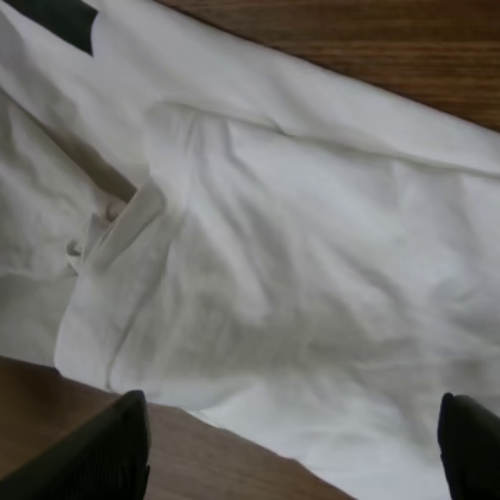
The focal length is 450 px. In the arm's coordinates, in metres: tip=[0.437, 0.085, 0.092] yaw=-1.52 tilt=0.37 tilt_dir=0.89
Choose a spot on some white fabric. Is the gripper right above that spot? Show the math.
White fabric: at (356, 259)
Where the gripper would land: (371, 290)
Offset right in the picture ≈ -0.007 m
Offset up in the picture ≈ 0.012 m
Picture right, in the arm's axes = (cos(yaw), sin(yaw)) = (cos(-1.52), sin(-1.52)) = (0.051, -0.999)
Picture up, in the arm's axes = (-sin(yaw), cos(yaw)) = (0.999, 0.051)
Move = offset right × picture right + offset up × picture up = -0.007 × (0.051, -0.999) + 0.012 × (0.999, 0.051) = (0.012, 0.008) m
Goal = tip + move = (0.437, 0.085) + (0.012, 0.008) = (0.449, 0.093) m
Length of the move = √(0.012² + 0.008²) = 0.014 m
Lined up (within 0.02 m)? 0.014 < 0.02, so yes
